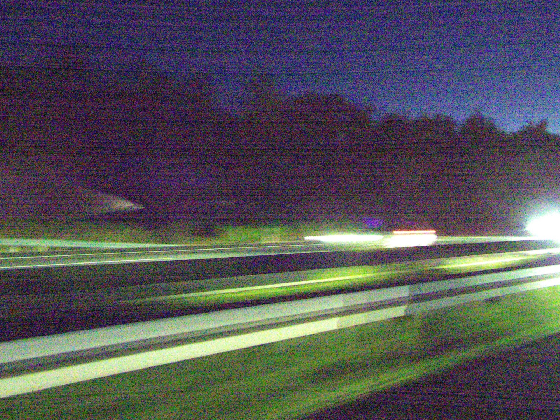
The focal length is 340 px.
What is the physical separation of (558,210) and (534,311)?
236 ft

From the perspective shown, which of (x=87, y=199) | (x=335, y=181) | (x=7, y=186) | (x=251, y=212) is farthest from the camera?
(x=335, y=181)

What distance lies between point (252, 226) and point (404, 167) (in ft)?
65.7

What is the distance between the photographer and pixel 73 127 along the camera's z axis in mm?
24996

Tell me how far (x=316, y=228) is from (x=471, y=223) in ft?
84.0

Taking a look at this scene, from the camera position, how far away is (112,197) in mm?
25446

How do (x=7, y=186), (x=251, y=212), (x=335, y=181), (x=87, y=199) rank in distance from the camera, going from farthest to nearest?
(x=335, y=181) > (x=251, y=212) > (x=87, y=199) > (x=7, y=186)

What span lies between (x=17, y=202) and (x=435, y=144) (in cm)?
4339

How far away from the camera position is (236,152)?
1098 inches

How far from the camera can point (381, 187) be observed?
123 ft

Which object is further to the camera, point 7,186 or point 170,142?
point 170,142

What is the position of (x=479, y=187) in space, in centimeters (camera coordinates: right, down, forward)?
(2678, -295, 4706)

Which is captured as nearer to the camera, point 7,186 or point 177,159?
point 7,186

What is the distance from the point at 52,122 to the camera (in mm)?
22375

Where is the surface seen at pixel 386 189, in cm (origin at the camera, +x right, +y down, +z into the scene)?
(1136, -207, 3721)

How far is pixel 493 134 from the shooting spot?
5007 centimetres

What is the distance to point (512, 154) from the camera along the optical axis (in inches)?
2267

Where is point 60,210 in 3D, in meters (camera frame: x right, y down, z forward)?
(-14.98, 0.01, 23.08)

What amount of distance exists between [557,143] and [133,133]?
77173 millimetres

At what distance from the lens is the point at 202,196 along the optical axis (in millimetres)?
27087

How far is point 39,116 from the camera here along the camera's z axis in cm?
2201

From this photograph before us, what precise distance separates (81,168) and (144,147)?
15.0 ft

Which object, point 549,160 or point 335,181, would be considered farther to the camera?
point 549,160
